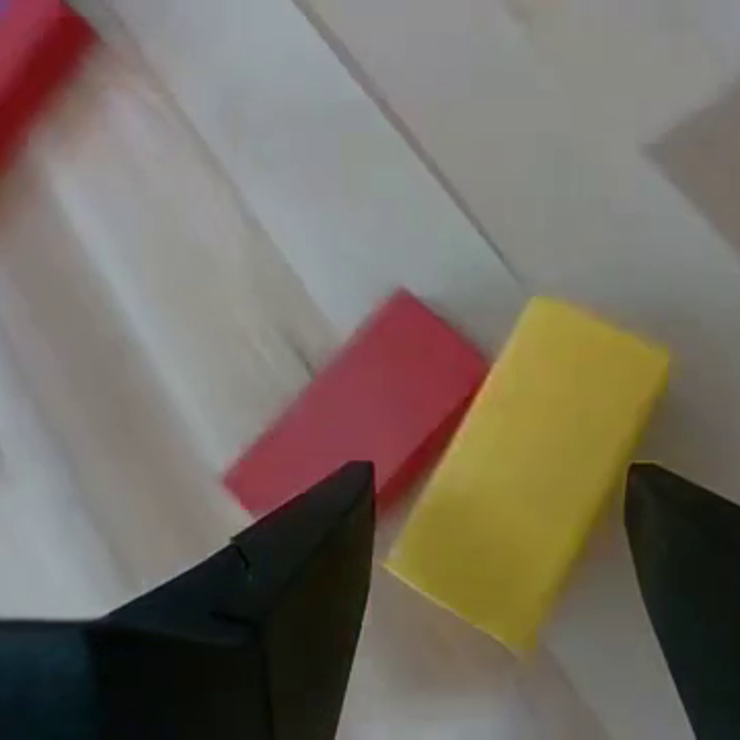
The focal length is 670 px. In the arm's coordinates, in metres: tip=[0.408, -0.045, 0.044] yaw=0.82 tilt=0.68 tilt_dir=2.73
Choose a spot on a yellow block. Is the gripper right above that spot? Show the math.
Yellow block: at (529, 469)
Where the gripper would land: (516, 498)
Error right in the picture: about 0.002 m
Error up in the picture: about 0.005 m
Picture right, in the arm's axes = (cos(yaw), sin(yaw)) = (cos(0.82), sin(0.82)) = (0.682, 0.731)
Picture up, in the arm's axes = (-sin(yaw), cos(yaw)) = (-0.731, 0.682)
Move = error right * picture right + error up * picture up = 0.002 * (0.682, 0.731) + 0.005 * (-0.731, 0.682) = (-0.002, 0.005) m
New position = tip + move = (0.408, -0.045) + (-0.002, 0.005) = (0.406, -0.040) m
Length of the move = sqrt((-0.002)^2 + 0.005^2) = 0.005 m
Lined up (within 0.02 m)? 0.005 < 0.02, so yes
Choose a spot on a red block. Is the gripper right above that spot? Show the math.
Red block: at (358, 401)
Where the gripper would land: (516, 498)
Error right in the picture: about -0.035 m
Error up in the picture: about 0.022 m
Picture right, in the arm's axes = (cos(yaw), sin(yaw)) = (cos(0.82), sin(0.82)) = (0.682, 0.731)
Picture up, in the arm's axes = (-sin(yaw), cos(yaw)) = (-0.731, 0.682)
Move = error right * picture right + error up * picture up = -0.035 * (0.682, 0.731) + 0.022 * (-0.731, 0.682) = (-0.040, -0.011) m
New position = tip + move = (0.408, -0.045) + (-0.040, -0.011) = (0.368, -0.056) m
Length of the move = sqrt((-0.040)^2 + (-0.011)^2) = 0.041 m
Lined up (within 0.02 m)? 0.041 >= 0.02, so no
